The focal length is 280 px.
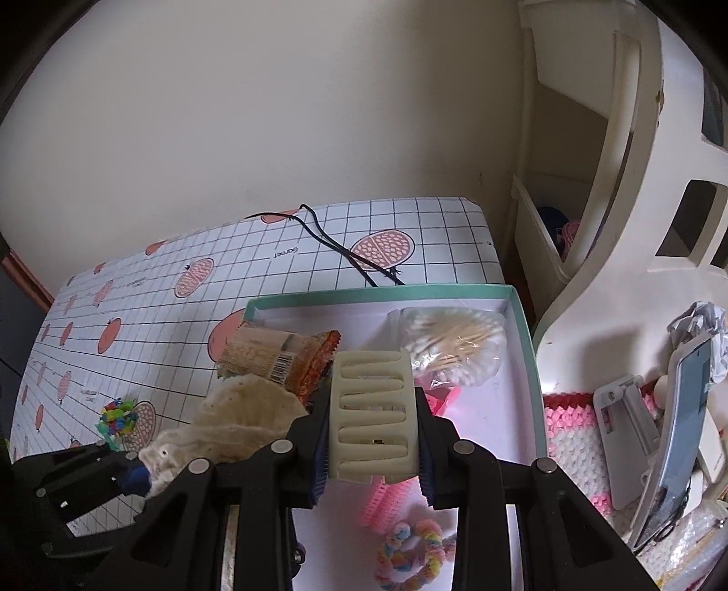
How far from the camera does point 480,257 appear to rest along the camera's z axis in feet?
0.88

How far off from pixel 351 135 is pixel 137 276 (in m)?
0.44

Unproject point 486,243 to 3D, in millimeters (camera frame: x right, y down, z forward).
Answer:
(128, -84, 278)

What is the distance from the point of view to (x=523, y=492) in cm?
6.2

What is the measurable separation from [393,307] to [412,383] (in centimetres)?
13.6

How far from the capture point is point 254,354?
17.7 cm

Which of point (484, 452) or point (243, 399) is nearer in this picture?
point (484, 452)

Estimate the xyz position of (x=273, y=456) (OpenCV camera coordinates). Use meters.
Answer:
(-0.028, 0.041, 0.074)

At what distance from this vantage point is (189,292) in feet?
1.04

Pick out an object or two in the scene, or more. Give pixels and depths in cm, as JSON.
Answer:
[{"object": "rainbow scrunchie", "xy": [410, 557], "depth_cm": 11.8}, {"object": "teal box", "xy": [519, 319], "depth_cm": 19.0}]

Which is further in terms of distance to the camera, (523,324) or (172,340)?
(172,340)

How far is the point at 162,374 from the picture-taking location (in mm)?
252

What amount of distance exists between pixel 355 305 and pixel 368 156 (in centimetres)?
25.9

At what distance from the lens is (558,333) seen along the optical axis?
0.568ft

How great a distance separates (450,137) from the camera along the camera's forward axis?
31.9 cm

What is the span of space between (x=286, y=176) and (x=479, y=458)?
0.45 meters

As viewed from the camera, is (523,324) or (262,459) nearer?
(262,459)

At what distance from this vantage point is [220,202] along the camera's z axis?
43.7cm
